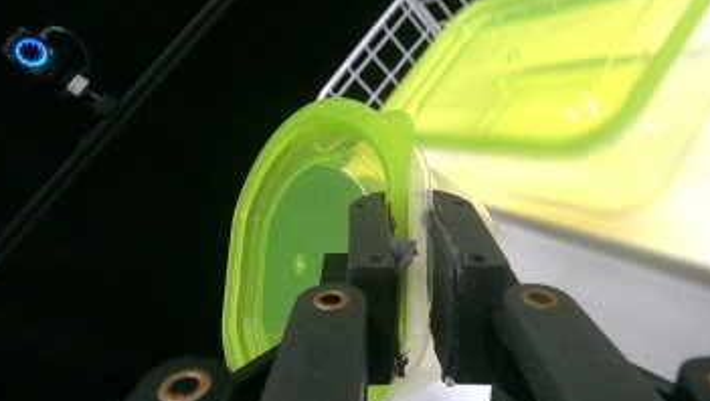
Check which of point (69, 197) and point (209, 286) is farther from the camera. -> point (209, 286)
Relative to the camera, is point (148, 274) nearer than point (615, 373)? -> no
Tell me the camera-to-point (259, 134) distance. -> 118.0 centimetres
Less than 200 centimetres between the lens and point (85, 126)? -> yes
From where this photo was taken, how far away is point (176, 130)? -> 109.9 centimetres
